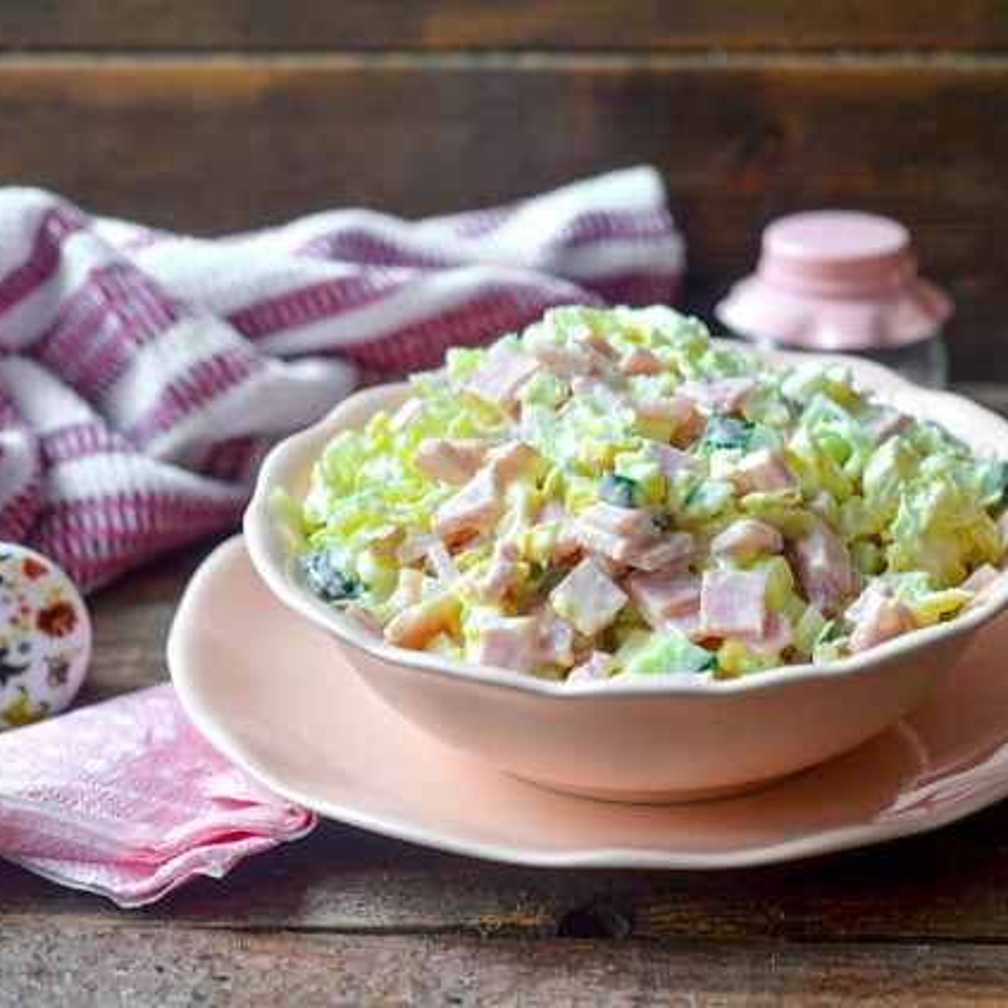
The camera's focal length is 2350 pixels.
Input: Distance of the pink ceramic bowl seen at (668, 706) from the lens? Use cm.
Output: approximately 40.7 centimeters
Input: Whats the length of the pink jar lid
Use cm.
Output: approximately 5.7 centimeters
